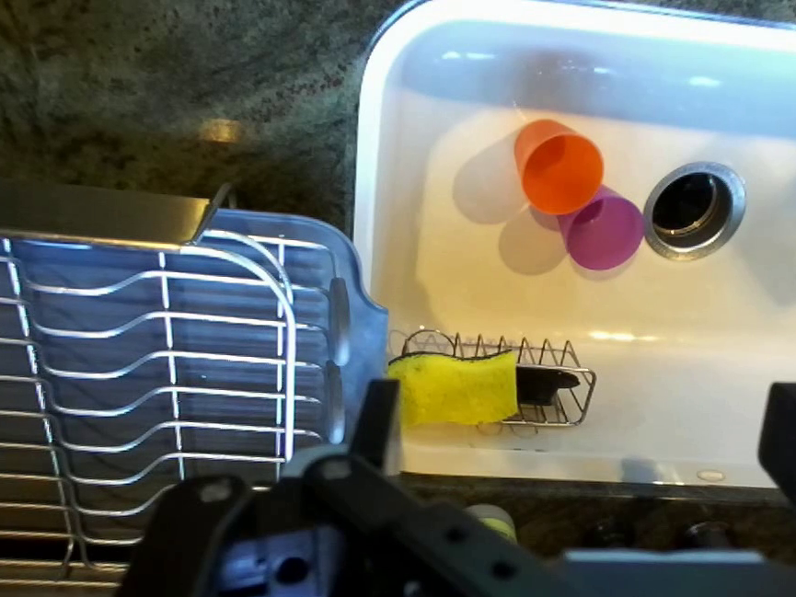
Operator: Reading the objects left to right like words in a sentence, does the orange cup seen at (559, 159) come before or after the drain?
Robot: Before
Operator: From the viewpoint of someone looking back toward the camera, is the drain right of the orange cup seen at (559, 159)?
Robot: No
